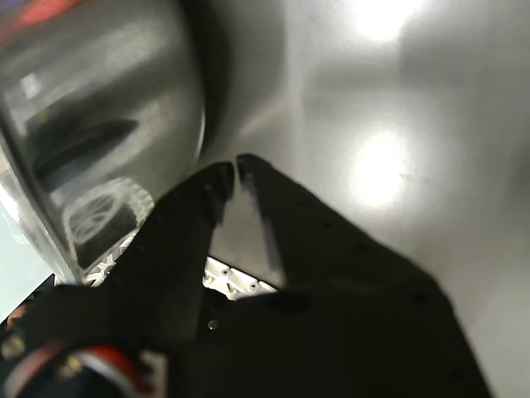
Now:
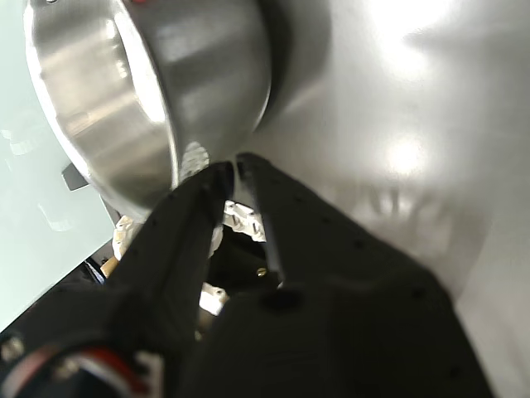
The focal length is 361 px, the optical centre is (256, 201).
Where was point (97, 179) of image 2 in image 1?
[26, 224]
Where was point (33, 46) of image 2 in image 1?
out of view
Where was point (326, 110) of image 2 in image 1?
[281, 147]
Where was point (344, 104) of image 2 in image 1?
[305, 140]
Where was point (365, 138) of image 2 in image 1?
[335, 185]
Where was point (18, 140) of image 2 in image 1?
out of view
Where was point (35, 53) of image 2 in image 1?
out of view
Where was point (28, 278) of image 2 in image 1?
out of view
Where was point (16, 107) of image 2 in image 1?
out of view
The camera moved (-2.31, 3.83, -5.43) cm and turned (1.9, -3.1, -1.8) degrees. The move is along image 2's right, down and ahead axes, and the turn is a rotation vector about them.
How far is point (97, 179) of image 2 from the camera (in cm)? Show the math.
Match in image 1: (26, 224)
Lens distortion: too large to triangulate
Depth: about 28.1 cm
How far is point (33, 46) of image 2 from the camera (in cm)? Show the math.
Match in image 1: out of view, so can't triangulate
Depth: about 23.3 cm
